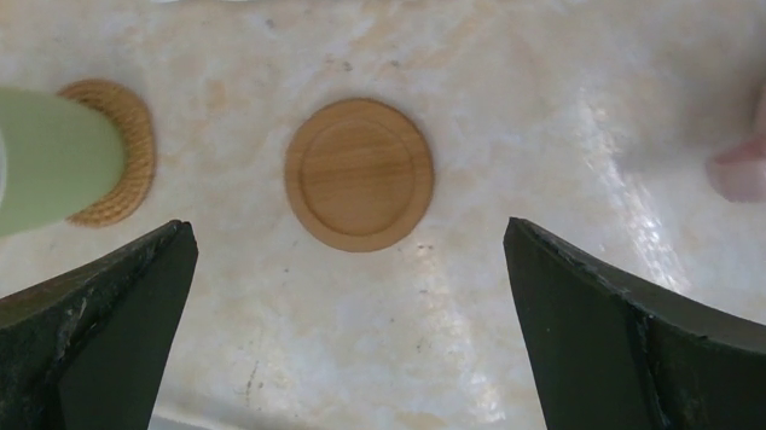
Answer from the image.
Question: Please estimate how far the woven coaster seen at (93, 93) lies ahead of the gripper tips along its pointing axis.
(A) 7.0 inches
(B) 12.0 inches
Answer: A

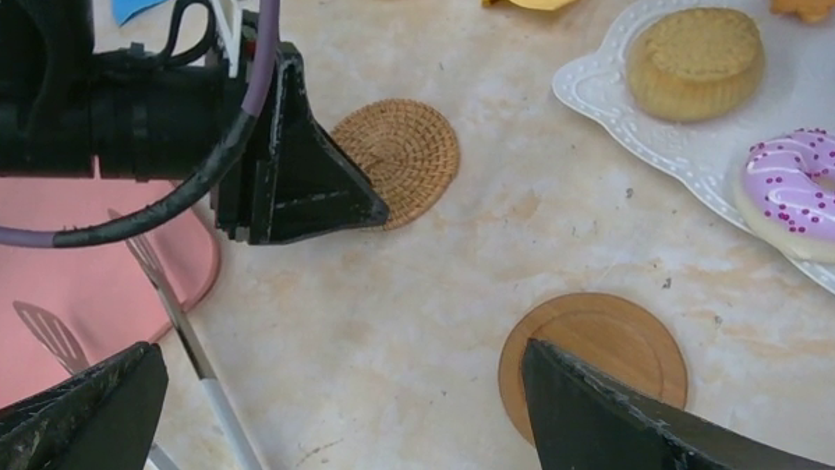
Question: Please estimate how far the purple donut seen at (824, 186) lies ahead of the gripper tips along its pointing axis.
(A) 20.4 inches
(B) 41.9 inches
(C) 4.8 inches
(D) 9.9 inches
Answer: C

